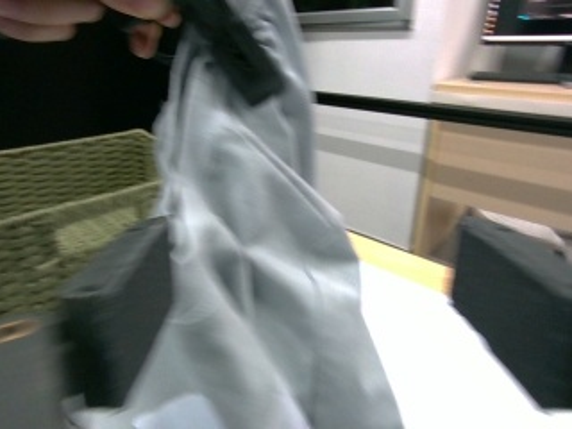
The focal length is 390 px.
farthest of pixel x=147, y=177 and the smooth grey cloth at x=258, y=269 - pixel x=147, y=177
more distant of pixel x=243, y=77 / pixel x=476, y=395 - pixel x=476, y=395
depth at pixel x=451, y=117 - 103.4 cm
point-to-point distance the smooth grey cloth at x=258, y=269–pixel x=328, y=143 - 150.6 cm
distance camera to pixel x=379, y=304 - 41.2 cm
pixel x=435, y=213 distance to camera - 159.8 cm
